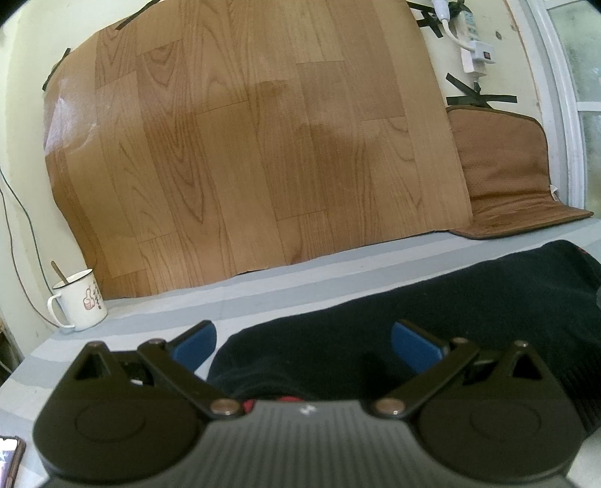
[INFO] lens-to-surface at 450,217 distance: 460 mm
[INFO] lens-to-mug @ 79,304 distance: 335 mm
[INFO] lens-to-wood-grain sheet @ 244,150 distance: 414 mm
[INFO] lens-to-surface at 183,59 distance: 335 mm
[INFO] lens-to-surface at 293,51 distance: 364 mm
